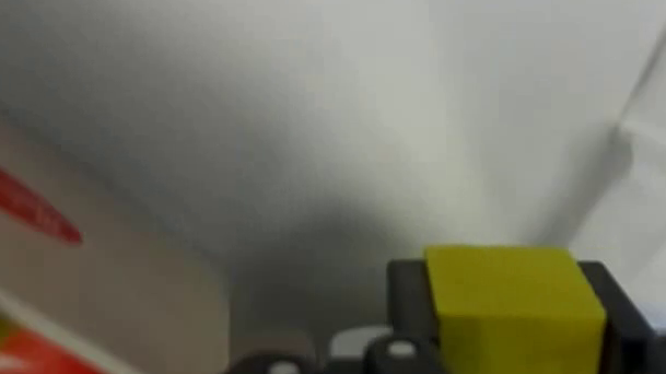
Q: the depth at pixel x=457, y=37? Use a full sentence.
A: Along the camera's viewing axis, pixel x=457, y=37 is 18.0 cm out.
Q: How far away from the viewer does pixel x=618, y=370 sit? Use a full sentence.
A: Measured from the camera, pixel x=618, y=370 is 13.4 cm away.
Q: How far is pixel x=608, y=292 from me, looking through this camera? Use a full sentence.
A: The depth of pixel x=608, y=292 is 14.8 cm.
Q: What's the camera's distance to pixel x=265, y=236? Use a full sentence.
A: Relative to the camera, pixel x=265, y=236 sits at a depth of 19.7 cm.
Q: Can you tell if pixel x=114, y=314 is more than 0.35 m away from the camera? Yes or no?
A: no
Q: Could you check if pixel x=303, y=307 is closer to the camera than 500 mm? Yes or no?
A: yes
